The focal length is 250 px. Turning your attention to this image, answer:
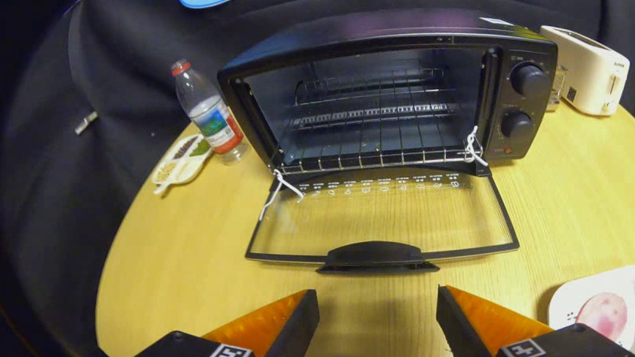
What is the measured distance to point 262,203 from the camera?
13.93 inches

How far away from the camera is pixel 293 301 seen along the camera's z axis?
5.27 inches

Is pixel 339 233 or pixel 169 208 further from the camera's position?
pixel 169 208

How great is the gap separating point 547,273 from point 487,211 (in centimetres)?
11.4

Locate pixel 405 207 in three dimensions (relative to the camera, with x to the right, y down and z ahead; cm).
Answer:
(10.1, 3.9, 27.8)

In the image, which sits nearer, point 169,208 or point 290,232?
point 290,232

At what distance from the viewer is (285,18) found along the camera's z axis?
54.2 cm

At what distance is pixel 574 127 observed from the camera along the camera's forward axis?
0.923 ft

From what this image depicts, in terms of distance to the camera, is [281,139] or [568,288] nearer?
[568,288]

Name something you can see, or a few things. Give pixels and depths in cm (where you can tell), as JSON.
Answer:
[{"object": "white plate", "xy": [629, 283]}, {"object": "wooden table", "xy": [182, 271], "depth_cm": 29.5}, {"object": "white toaster", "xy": [588, 70]}, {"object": "water bottle", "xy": [211, 113]}, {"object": "black toaster oven", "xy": [387, 90]}]

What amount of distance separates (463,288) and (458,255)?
1.70 inches

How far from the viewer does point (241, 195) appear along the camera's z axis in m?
0.38

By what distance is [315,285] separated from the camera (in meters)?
0.24

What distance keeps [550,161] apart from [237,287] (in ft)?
1.55

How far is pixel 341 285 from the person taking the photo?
23.1 cm

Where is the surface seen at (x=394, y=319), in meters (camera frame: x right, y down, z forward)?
(0.061, 0.147, 0.188)

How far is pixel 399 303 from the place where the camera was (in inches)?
7.81

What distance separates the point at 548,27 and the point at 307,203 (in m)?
0.62
